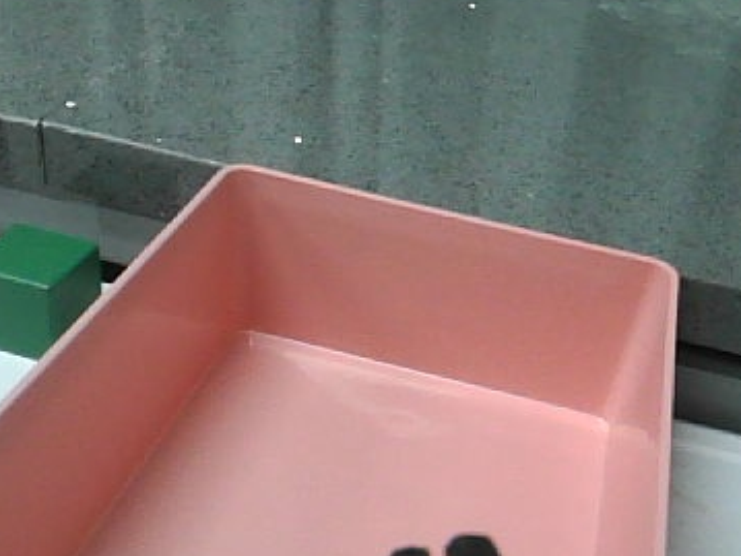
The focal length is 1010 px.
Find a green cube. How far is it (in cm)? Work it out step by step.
Pixel: (36, 278)
Opposite edges: (14, 353), (43, 230)
Apparent span = √((43 − 14)² + (353 − 230)²) = 126 px
True span ≈ 6.8 cm
Depth = focal length × true span ÷ apparent span = 1010 × 6.8 ÷ 126 = 54.5 cm
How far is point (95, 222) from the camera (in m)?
0.58
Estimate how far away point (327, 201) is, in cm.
52.0
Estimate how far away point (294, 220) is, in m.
0.53
